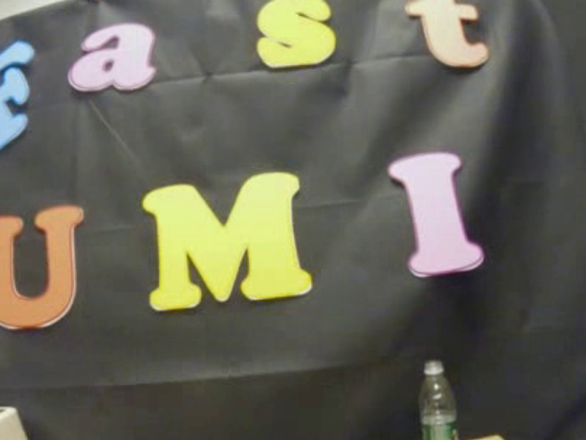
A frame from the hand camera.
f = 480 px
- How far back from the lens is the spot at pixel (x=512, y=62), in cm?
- 100.4 cm.
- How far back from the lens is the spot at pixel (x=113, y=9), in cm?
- 107.4 cm.
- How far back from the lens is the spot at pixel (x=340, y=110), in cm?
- 104.2 cm.
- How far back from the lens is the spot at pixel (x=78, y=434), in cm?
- 85.1 cm.
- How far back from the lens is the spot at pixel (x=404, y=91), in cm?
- 102.3 cm.
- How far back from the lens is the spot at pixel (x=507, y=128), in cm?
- 98.1 cm.
